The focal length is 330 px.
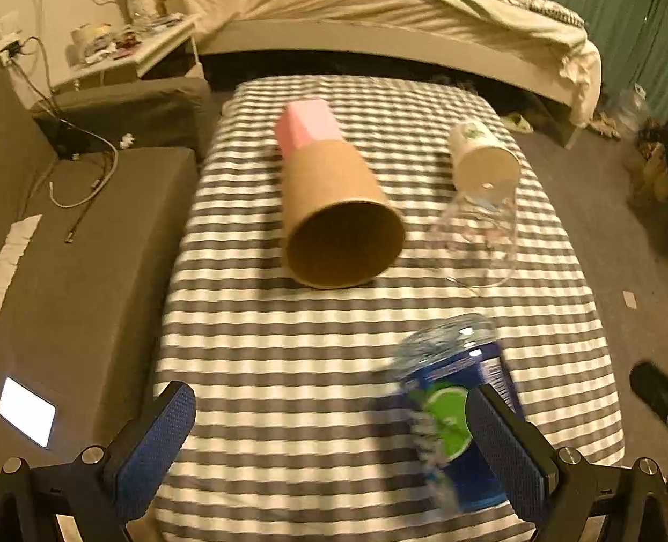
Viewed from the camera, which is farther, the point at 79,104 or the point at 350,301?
the point at 79,104

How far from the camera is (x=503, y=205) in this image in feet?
1.00

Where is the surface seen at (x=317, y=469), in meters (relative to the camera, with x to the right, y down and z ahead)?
(-0.010, 0.126, 0.184)

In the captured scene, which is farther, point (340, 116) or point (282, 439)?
point (340, 116)

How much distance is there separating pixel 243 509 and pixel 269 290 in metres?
0.16

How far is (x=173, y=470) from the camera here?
17.3cm

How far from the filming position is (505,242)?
0.29m

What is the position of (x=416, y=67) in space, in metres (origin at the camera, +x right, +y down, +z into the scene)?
(0.402, -1.005, 1.362)

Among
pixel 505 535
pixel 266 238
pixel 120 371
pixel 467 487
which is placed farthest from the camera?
pixel 120 371

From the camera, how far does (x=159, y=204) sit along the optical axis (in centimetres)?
58.4

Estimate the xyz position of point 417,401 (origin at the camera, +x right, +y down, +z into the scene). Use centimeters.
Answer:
(4.5, 7.0, 16.3)

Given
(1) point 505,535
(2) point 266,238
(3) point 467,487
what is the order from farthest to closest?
(2) point 266,238, (1) point 505,535, (3) point 467,487

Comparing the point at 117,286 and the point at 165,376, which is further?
the point at 117,286

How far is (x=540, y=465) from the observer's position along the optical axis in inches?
2.30

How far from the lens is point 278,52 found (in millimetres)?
1367

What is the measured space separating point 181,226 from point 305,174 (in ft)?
1.82

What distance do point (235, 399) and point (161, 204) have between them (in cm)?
52.2

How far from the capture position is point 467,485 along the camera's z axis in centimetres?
13.2

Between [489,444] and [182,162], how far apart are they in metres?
0.75

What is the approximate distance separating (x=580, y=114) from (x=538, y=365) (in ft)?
5.17

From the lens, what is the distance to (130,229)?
539 mm

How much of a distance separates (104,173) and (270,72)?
3.746 feet

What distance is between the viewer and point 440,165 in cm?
34.6
